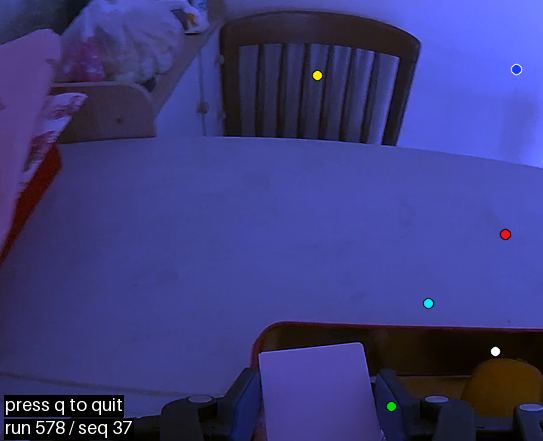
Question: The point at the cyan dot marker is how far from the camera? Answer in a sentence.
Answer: I'd say 12.3 inches.

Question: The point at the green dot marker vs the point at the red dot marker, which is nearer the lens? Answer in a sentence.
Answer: The point at the green dot marker sits closer.

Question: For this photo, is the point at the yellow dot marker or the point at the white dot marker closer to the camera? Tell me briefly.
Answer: The point at the white dot marker, I think.

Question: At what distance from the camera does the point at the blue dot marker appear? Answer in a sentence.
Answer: The camera is 39.5 inches from the point at the blue dot marker.

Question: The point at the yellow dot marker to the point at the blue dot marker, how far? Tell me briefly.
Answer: approx 21.7 inches

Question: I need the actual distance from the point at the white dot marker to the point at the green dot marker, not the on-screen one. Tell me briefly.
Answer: Somewhere around 6.1 inches.

